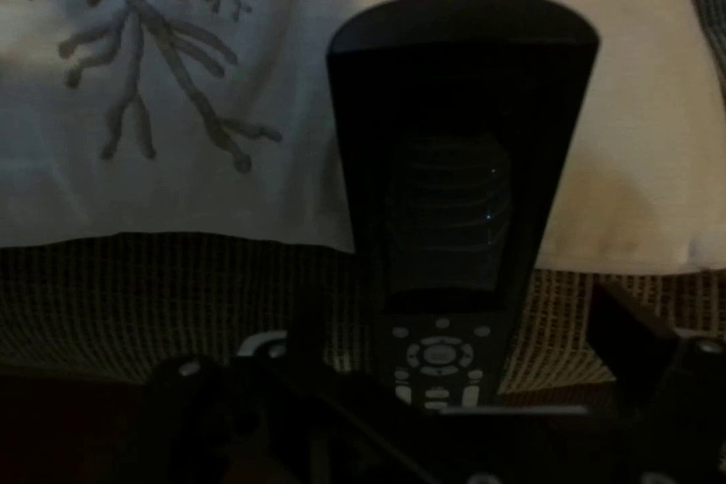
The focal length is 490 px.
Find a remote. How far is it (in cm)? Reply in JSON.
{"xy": [439, 350], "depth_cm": 20.3}
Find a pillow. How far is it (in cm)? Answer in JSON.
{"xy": [119, 126], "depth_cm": 14.6}
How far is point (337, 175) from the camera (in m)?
0.161
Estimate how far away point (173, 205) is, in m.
0.159
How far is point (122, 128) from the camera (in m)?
0.147
